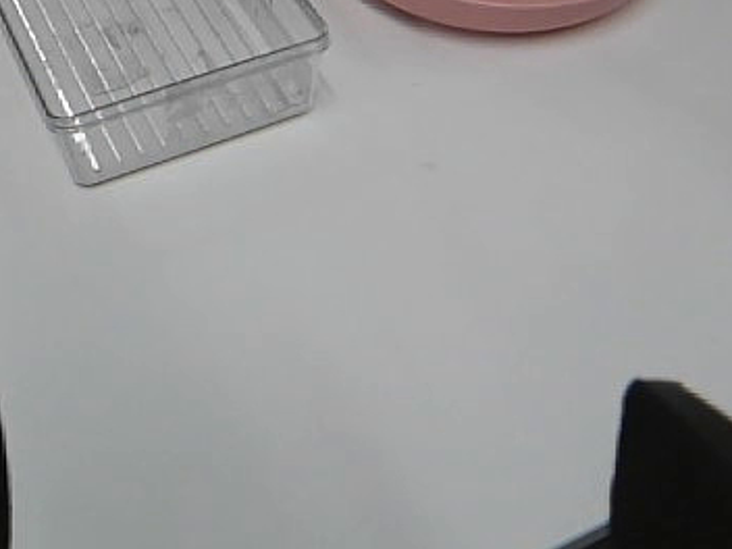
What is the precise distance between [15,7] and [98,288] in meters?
0.194

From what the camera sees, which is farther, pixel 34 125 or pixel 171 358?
pixel 34 125

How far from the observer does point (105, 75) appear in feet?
1.655

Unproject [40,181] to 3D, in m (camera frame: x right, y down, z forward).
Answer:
(-0.149, -0.042, 0.461)

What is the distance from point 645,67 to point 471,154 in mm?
114

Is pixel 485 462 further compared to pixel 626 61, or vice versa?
pixel 626 61

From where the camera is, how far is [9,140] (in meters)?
0.474

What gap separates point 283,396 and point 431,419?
0.058 metres

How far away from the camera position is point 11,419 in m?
0.392

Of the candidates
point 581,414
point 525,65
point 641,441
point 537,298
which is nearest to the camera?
point 641,441

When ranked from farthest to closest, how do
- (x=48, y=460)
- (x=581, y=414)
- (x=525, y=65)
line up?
(x=525, y=65)
(x=581, y=414)
(x=48, y=460)

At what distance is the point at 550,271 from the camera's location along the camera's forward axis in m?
0.450

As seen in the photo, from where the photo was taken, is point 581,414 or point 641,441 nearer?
point 641,441

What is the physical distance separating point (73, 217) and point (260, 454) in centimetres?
14.3

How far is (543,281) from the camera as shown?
44.7 centimetres

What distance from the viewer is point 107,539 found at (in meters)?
0.368

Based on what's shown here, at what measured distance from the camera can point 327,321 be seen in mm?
428

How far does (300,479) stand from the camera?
38.6 cm

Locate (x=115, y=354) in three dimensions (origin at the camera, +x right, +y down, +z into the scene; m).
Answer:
(-0.101, 0.032, 0.412)

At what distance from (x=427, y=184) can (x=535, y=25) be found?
0.116 metres

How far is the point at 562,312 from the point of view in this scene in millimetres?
437

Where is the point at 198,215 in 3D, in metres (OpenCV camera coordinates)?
(-0.075, -0.026, 0.456)

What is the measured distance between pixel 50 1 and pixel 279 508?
311mm
